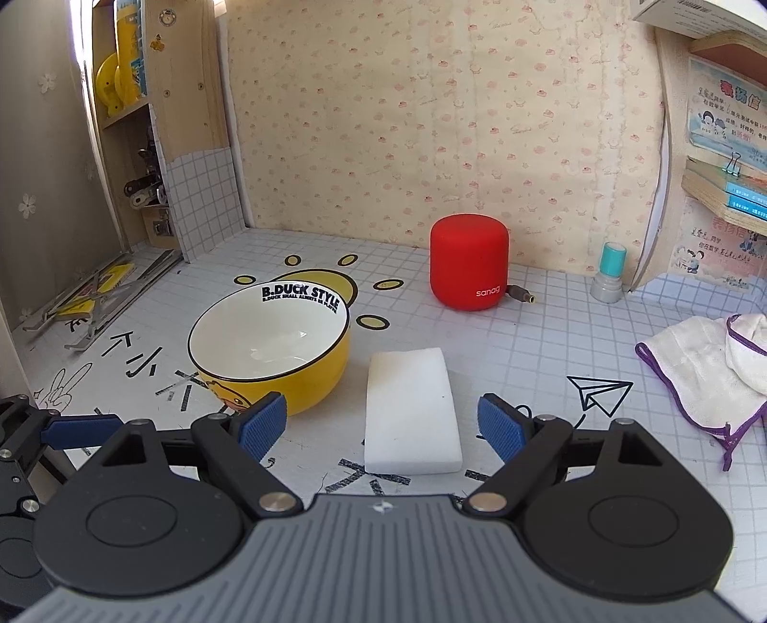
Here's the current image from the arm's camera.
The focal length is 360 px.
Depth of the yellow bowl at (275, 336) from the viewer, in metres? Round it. 0.28
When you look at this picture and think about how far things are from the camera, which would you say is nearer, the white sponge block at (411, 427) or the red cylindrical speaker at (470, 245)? white sponge block
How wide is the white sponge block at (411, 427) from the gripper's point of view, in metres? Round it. 0.06
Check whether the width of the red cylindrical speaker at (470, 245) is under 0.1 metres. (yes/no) yes
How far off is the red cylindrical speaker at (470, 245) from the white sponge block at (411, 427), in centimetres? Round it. 17
